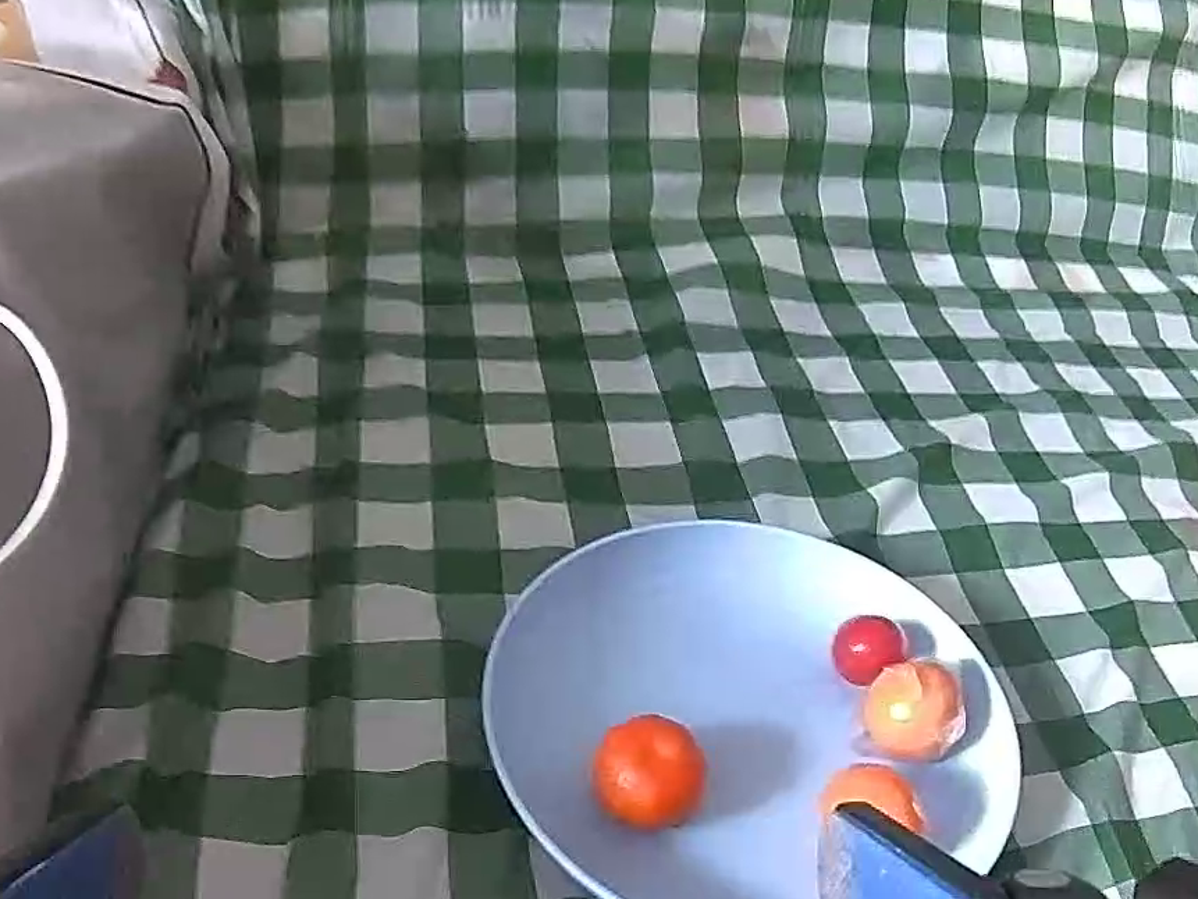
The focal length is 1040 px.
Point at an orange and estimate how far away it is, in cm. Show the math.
Pixel: (650, 773)
Edge pixels: (648, 714), (648, 830)
Span in the image = 830 - 714 = 116 px
True span ≈ 3.7 cm
Depth = focal length · true span / span in the image = 1040 · 3.7 / 116 = 33.2 cm
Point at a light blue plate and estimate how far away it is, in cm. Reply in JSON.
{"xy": [704, 621], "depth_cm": 39.4}
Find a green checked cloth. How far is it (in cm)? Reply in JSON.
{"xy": [859, 106], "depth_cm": 60.2}
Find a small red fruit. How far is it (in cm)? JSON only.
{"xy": [866, 646], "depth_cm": 36.0}
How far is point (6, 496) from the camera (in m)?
0.283
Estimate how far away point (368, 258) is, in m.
0.607
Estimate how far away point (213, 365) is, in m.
0.520
